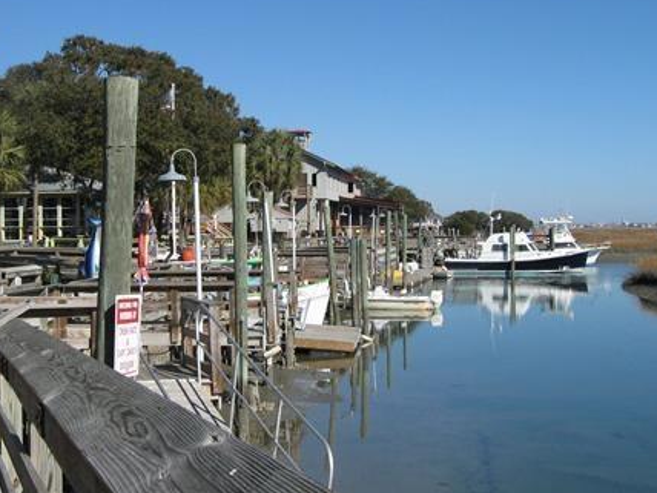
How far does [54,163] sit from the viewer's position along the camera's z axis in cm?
3504

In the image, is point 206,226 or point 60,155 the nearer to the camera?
point 60,155

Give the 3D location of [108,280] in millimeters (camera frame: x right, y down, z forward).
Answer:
(-1813, 279, 7563)

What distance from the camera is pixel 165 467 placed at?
2.05 meters

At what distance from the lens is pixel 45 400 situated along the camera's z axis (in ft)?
10.5

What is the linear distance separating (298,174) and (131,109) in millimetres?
54584

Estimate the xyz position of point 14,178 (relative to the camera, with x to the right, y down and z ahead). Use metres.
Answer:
(-10.76, -2.30, 31.16)

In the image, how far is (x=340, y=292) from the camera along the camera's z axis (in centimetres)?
3656

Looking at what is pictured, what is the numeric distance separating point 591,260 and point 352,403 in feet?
184

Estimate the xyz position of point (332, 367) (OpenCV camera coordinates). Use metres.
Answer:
(0.09, 3.12, 24.14)

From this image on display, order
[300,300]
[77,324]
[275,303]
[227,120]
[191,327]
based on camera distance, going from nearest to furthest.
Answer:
1. [191,327]
2. [77,324]
3. [275,303]
4. [300,300]
5. [227,120]

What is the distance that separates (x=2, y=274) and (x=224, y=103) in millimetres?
46270

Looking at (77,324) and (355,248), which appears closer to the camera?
(77,324)

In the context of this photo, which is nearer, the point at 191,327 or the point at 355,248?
the point at 191,327

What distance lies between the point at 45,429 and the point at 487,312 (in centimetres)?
4129

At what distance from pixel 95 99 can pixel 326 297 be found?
12.3 m

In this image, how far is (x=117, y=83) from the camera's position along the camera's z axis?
744 cm

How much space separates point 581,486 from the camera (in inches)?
552

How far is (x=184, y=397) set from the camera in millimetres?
11161

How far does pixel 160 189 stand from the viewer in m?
36.8

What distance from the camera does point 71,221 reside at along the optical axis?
51293 mm

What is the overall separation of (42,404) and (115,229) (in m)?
4.44

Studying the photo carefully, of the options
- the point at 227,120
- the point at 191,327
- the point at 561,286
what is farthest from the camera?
the point at 561,286
